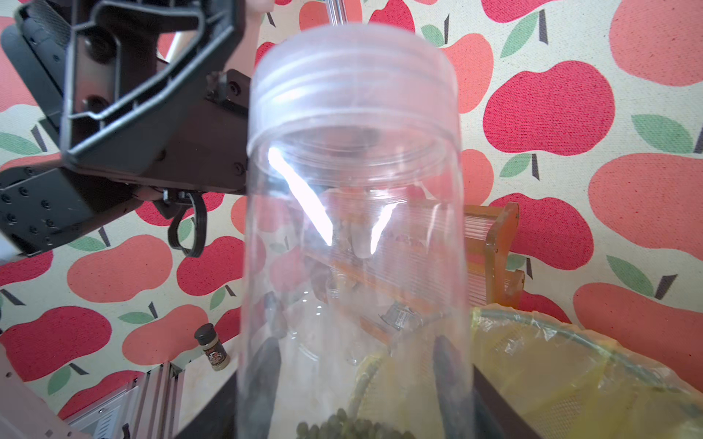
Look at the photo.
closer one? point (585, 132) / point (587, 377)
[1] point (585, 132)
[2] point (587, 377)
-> [2]
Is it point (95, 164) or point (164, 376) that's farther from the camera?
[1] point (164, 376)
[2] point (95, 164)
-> [1]
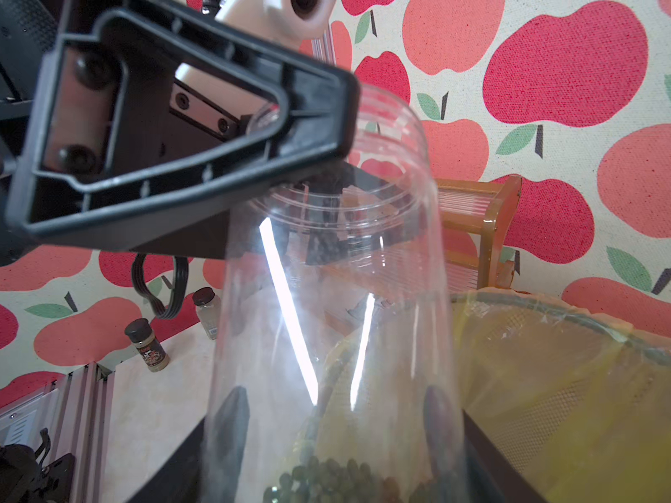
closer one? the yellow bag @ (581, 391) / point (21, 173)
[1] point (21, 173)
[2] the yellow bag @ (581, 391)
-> [1]
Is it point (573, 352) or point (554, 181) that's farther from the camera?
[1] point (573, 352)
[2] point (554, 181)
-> [2]
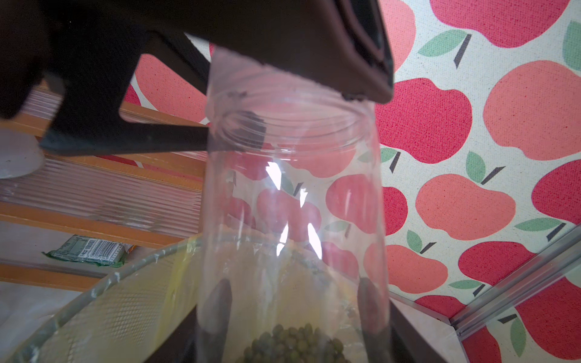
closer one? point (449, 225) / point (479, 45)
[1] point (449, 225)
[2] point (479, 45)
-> [2]
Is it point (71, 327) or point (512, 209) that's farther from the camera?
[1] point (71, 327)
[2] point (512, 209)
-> [2]
